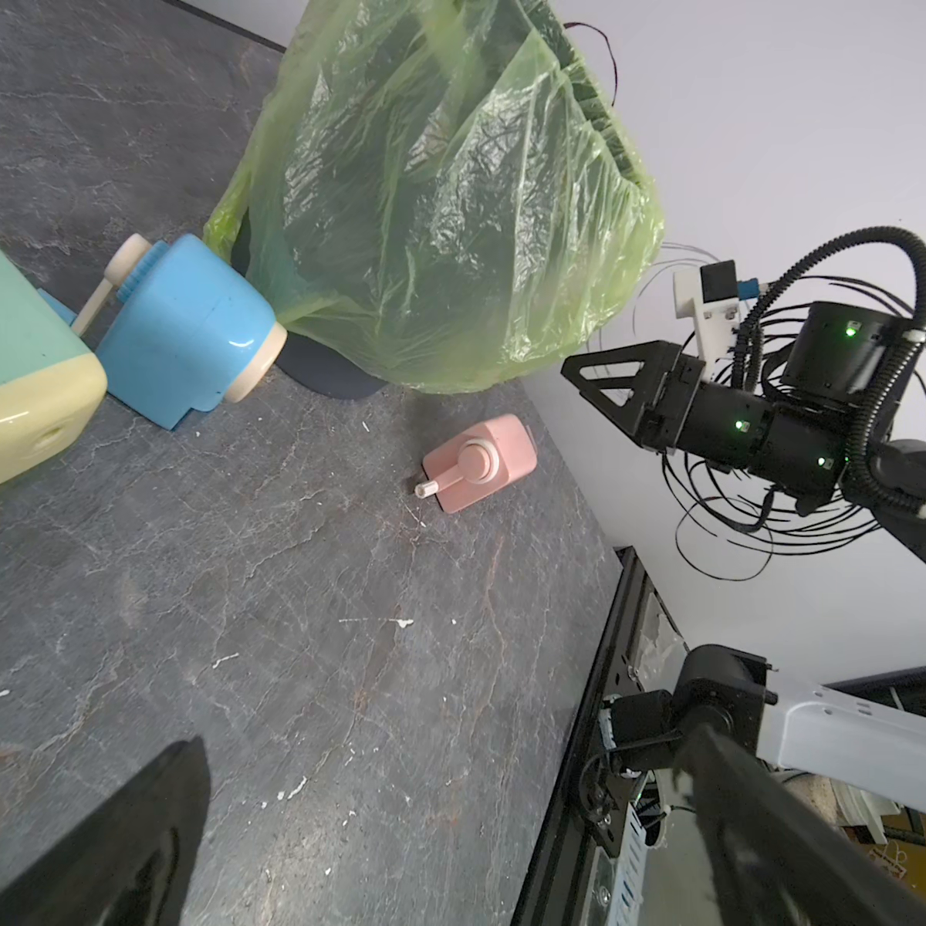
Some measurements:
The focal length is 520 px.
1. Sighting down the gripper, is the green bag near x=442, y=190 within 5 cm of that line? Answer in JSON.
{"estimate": false}
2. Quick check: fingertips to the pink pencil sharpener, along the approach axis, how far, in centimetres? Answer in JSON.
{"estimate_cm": 31.2}
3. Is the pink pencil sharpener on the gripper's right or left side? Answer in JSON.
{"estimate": "right"}
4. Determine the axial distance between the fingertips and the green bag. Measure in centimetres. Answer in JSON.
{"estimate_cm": 18.7}
